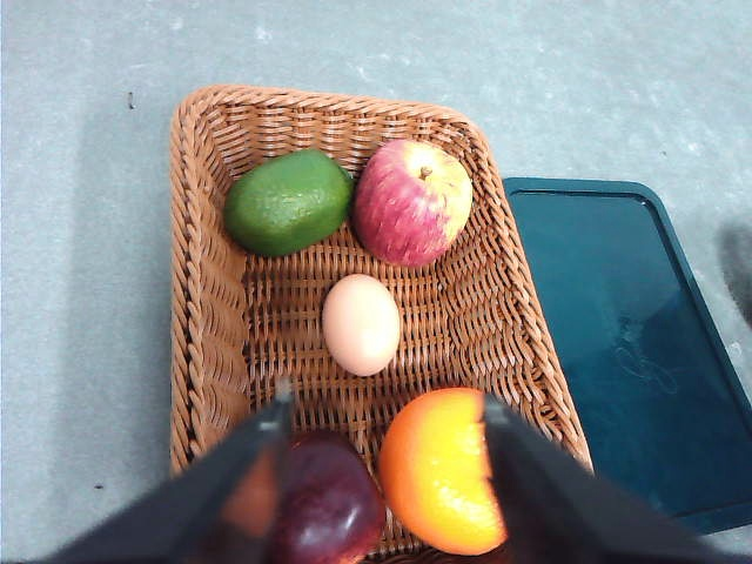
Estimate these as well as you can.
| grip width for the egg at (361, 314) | 4.2 cm |
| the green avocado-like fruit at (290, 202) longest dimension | 7.7 cm |
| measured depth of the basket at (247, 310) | 31.3 cm |
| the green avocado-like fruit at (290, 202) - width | 5.2 cm |
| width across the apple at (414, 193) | 6.8 cm |
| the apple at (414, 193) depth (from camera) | 29.9 cm |
